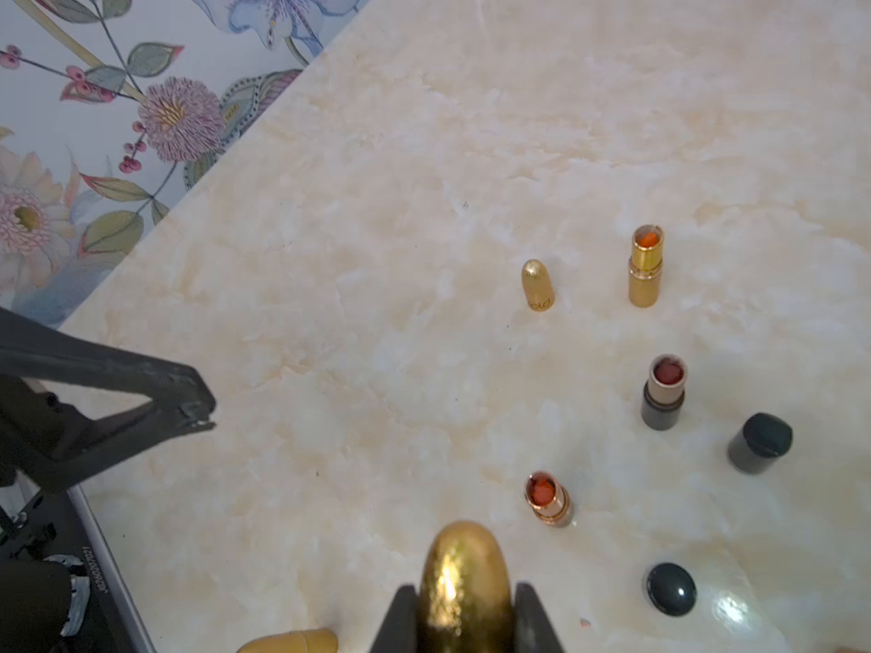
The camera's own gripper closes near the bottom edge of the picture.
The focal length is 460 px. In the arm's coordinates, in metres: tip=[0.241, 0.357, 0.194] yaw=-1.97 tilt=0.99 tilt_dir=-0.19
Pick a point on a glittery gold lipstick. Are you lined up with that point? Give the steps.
Glittery gold lipstick: pixel (464, 645)
Going straight down, the gripper lands at: (467, 617)
Gap right in the image: about 0.004 m
Gap up in the image: about -0.004 m
Image right, in the arm's axes = (cos(yaw), sin(yaw)) = (cos(-1.97), sin(-1.97)) = (-0.389, -0.921)
Image up, in the arm's axes = (-sin(yaw), cos(yaw)) = (0.921, -0.389)
Move = gap right * image right + gap up * image up = 0.004 * (-0.389, -0.921) + (-0.004) * (0.921, -0.389) = (-0.005, -0.002) m
Target = tip + move = (0.241, 0.357) + (-0.005, -0.002) = (0.236, 0.355) m
Length of the move = sqrt((-0.005)^2 + (-0.002)^2) = 0.005 m
Lined up (within 0.02 m)? 0.005 < 0.02, so yes
